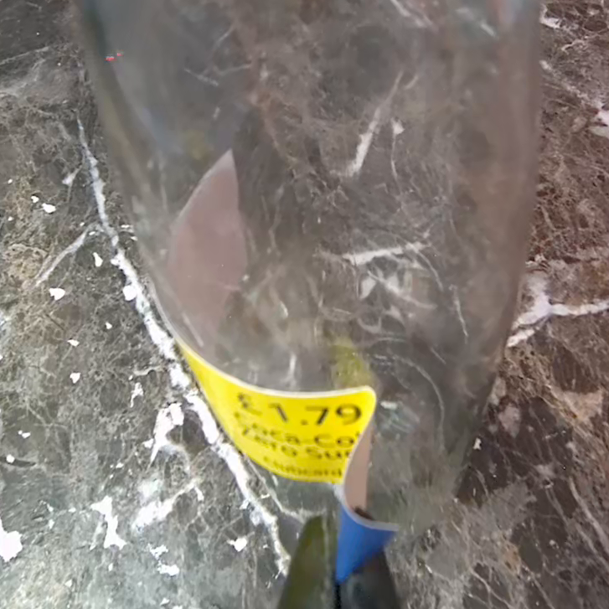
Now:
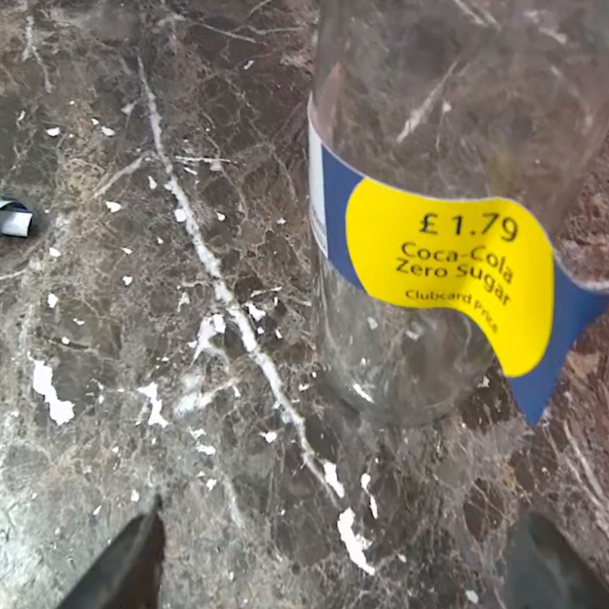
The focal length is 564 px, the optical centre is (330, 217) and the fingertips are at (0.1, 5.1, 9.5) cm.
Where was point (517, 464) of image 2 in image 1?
[520, 540]
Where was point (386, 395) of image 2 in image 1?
[365, 476]
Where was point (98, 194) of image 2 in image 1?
[40, 282]
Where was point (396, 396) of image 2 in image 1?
[377, 476]
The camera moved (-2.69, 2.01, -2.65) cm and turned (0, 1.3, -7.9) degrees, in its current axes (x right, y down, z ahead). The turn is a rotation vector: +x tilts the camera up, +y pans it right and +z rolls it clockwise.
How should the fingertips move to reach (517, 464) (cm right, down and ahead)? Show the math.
In image 1: (520, 540)
Lens distortion: small
Without the rotation = (520, 540) rotated by (0, -1.3, 7.9) degrees = (460, 560)
Disparity in y = 560 - 464 = 96 px
Pixels from centre = 560 - 217 = 343 px
Depth = (focal length · move down - pixels from centre · move ahead) / disparity = (564 · 2.01 - 343 · (-2.65)) / 96 = (1133.64 - (-908.95)) / 96 = 2042.59 / 96 = 21.3 cm
Right of the camera ≈ 7.0 cm
Down from the camera ≈ 8.7 cm
From the fingertips = (right, down, depth) - fingertips = (7.0, 8.7, 21.3) - (0.1, 5.1, 9.5) = (6.9, 3.6, 11.8) cm
If I closed now, would that point be between the fingertips? no
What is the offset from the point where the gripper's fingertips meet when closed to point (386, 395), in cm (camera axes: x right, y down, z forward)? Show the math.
In image 1: (365, 476)
Lens distortion: small
Without the rotation = (365, 476) rotated by (0, -1.3, 7.9) degrees = (316, 477)
Disparity in y = 477 - 395 = 82 px
Pixels from centre = 477 - 217 = 260 px
Depth = (focal length · move down - pixels from centre · move ahead) / disparity = (564 · 2.01 - 260 · (-2.65)) / 82 = (1133.64 - (-689)) / 82 = 1822.64 / 82 = 22.2 cm
Right of the camera ≈ 2.2 cm
Down from the camera ≈ 6.5 cm
From the fingertips = (right, down, depth) - fingertips = (2.2, 6.5, 22.2) - (0.1, 5.1, 9.5) = (2.1, 1.4, 12.7) cm
If I closed now, would that point be between the fingertips? no
